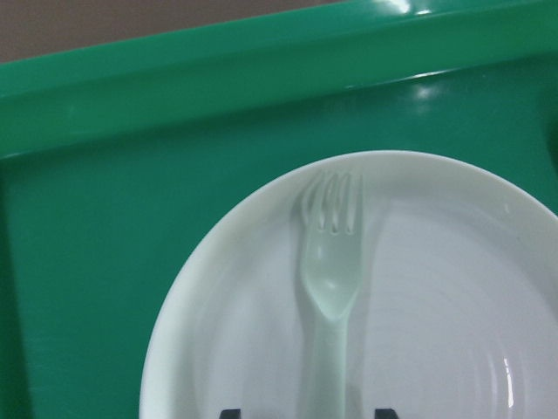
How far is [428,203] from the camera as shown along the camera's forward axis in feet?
0.56

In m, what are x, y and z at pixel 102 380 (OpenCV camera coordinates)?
(-0.070, 0.067, 0.160)

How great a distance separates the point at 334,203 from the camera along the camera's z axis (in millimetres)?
168

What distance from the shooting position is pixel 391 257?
6.64 inches

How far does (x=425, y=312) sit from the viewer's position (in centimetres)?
16.6

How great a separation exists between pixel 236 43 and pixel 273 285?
95 millimetres

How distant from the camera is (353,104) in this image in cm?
18.2

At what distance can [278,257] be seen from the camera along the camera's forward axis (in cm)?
16.6

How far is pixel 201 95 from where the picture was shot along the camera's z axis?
165 millimetres

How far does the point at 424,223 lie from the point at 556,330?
6.8cm

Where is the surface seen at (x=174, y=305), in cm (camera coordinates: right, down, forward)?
(-3.8, 3.5, 14.9)

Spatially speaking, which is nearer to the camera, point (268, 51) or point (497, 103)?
point (268, 51)

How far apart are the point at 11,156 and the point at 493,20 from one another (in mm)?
209

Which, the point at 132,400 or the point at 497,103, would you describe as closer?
the point at 132,400

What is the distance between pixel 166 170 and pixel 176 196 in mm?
12

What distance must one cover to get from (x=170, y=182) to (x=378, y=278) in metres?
0.10

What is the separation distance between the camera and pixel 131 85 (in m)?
0.15

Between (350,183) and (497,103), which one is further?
(497,103)

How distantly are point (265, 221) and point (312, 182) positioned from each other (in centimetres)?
2.5

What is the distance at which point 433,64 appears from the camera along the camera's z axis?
18.2 centimetres

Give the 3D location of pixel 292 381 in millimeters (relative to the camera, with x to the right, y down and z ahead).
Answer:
(5, 67, 160)
